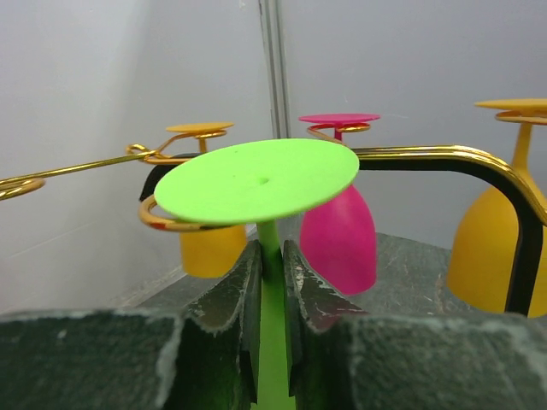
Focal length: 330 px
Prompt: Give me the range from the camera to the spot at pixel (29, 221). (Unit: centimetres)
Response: About 39.9 cm

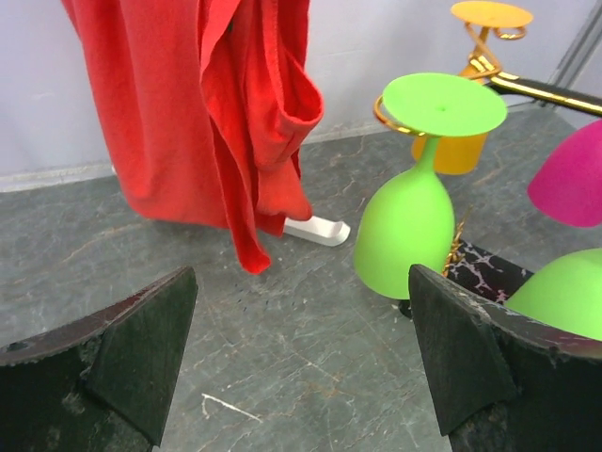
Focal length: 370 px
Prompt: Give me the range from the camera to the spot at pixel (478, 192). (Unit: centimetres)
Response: About 58.7 cm

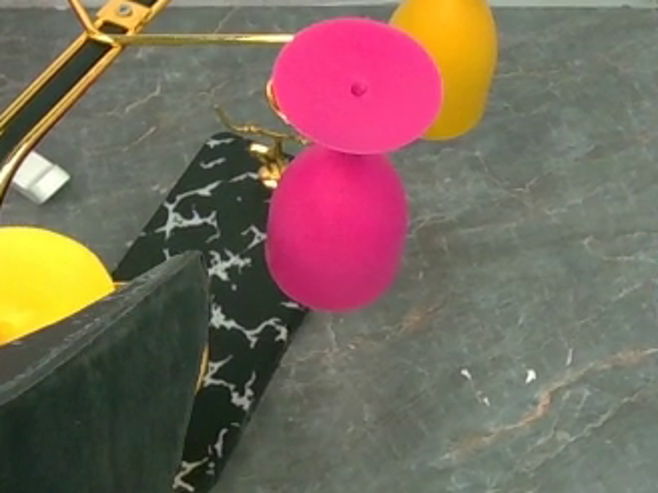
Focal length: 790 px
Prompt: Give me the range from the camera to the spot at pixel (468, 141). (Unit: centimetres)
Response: About 66.9 cm

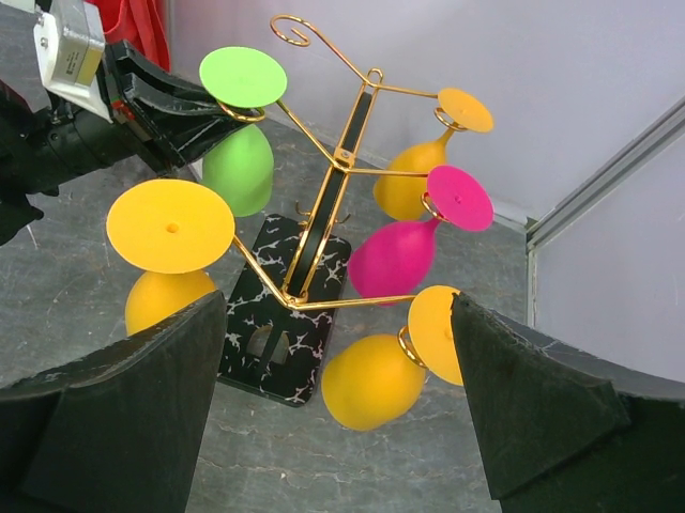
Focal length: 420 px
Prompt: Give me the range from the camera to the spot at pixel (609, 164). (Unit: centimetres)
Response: About 69.1 cm

